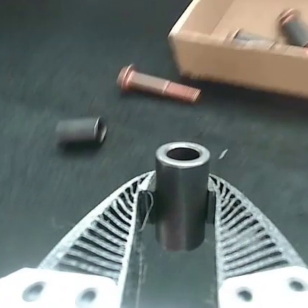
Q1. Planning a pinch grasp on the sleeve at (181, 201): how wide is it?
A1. 2.0 cm

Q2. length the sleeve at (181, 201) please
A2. 4.2 cm

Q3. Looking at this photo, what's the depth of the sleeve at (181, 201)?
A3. 11.5 cm

